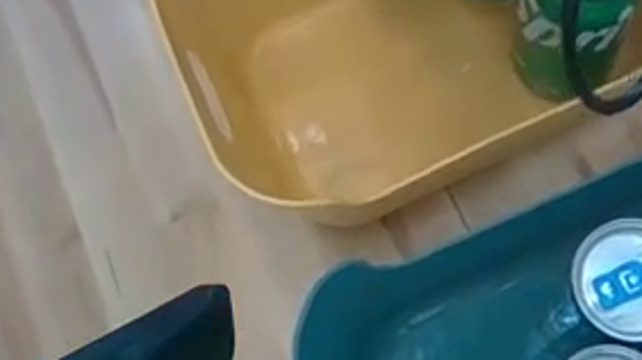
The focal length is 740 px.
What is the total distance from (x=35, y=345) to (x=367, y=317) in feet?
0.70

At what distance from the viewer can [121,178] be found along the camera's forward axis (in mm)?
502

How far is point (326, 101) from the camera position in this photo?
0.49 m

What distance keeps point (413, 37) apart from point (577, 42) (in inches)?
5.76

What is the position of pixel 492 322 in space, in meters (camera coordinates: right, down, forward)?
(0.101, 0.083, 0.424)

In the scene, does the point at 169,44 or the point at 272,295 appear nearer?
the point at 169,44

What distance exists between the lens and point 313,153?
47.7 cm

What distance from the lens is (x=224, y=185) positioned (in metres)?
0.49

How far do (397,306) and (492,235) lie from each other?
71 millimetres

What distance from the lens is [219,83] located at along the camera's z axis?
440mm

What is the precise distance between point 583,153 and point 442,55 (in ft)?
0.36

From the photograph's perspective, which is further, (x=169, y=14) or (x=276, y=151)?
(x=276, y=151)

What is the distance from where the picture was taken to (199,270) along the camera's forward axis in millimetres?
472

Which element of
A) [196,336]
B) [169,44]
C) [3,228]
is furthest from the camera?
[3,228]

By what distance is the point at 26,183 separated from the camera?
51.4 centimetres

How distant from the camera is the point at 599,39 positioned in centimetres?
36.1

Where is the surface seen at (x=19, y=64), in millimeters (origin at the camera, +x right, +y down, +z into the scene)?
(-205, -79, 544)

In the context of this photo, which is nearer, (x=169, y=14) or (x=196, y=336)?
(x=196, y=336)

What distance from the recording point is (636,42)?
0.39 meters

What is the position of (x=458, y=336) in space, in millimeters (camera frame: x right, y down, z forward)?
(81, 91, 426)

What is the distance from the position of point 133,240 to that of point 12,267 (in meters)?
0.08

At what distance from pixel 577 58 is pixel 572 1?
5.1 cm

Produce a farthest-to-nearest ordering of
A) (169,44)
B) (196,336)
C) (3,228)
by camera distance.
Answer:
1. (3,228)
2. (169,44)
3. (196,336)
